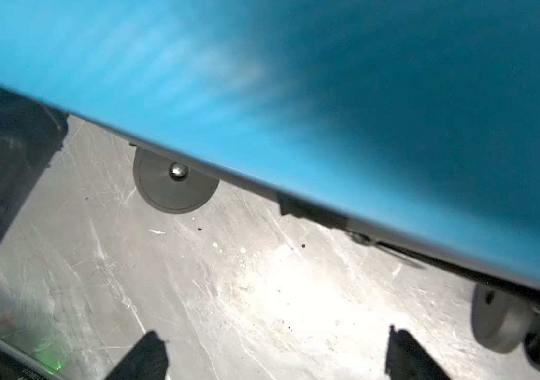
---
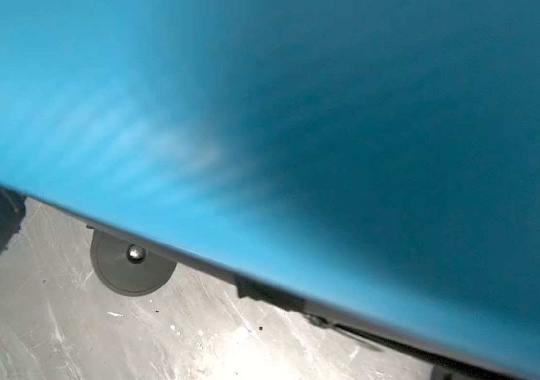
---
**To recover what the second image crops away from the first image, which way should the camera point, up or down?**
Down.

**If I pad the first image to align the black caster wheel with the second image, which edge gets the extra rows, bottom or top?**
Top.

